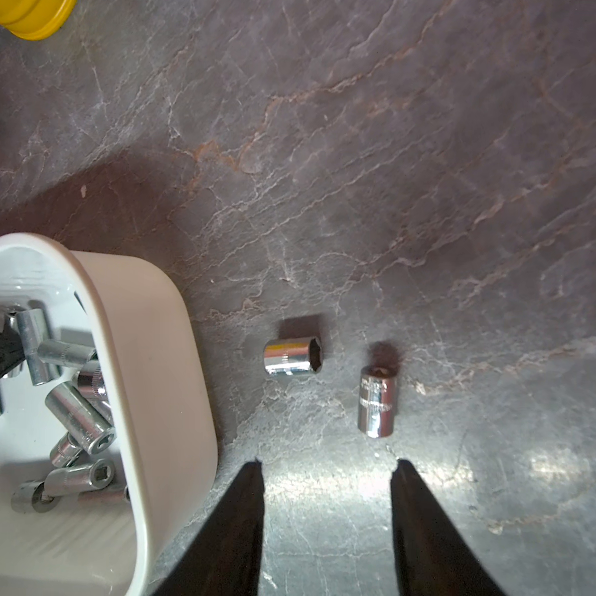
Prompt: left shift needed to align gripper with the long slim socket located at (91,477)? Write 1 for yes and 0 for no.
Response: 1

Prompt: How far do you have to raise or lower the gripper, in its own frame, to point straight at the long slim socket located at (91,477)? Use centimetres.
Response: It's 10.5 centimetres down.

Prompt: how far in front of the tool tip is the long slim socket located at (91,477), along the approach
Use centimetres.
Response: That'd be 7.7 centimetres.

